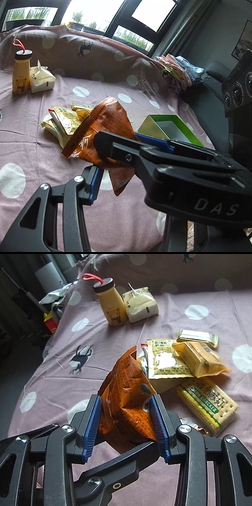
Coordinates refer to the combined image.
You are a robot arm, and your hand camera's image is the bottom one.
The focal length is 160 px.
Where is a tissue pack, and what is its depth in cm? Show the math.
Location: (142, 305)
Opposite edges: (125, 308), (154, 298)
Size in the image = √((154 - 125)² + (308 - 298)²) = 31 px
Physical size ≈ 8.4 cm
Depth = focal length × physical size / size in the image = 160 × 8.4 / 31 = 43.4 cm
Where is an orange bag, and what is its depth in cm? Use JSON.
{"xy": [129, 403], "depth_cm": 10.5}
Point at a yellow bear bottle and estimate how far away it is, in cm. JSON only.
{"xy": [112, 303], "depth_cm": 43.0}
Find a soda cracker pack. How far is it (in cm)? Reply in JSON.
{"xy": [209, 403], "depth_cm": 21.1}
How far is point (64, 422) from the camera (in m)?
0.30
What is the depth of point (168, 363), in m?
0.27
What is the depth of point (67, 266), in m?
1.14
